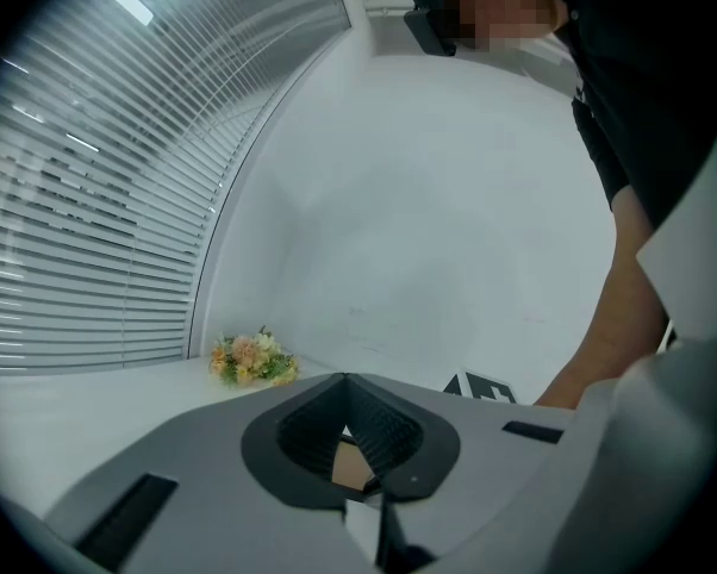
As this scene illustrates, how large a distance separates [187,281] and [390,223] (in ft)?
2.03

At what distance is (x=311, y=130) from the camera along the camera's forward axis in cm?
57.5

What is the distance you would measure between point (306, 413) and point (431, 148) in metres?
0.83

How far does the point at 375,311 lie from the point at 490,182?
0.62m

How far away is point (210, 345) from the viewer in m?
0.41

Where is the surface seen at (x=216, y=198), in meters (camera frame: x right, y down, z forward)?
(-0.353, -0.221, 0.346)

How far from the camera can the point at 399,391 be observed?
80 millimetres

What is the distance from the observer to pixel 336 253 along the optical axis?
642mm

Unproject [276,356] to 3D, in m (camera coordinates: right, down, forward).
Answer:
(-0.205, 0.177, 0.413)

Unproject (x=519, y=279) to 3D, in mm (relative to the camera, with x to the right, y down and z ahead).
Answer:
(536, -23, 485)

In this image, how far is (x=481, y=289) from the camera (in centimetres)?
51.9

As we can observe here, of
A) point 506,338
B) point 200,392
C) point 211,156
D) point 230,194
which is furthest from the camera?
point 506,338

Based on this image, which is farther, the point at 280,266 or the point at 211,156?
the point at 280,266

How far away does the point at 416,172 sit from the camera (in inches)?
22.66

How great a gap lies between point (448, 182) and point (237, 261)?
2.443ft

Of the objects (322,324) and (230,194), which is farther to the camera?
(322,324)

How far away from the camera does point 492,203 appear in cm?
51.1

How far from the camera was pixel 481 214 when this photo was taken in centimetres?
52.1

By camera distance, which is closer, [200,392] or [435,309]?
[200,392]

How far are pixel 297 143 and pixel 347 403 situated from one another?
2.501 feet

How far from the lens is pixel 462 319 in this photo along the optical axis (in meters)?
0.53

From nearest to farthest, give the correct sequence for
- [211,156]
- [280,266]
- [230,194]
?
[211,156], [230,194], [280,266]

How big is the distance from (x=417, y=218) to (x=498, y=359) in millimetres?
548
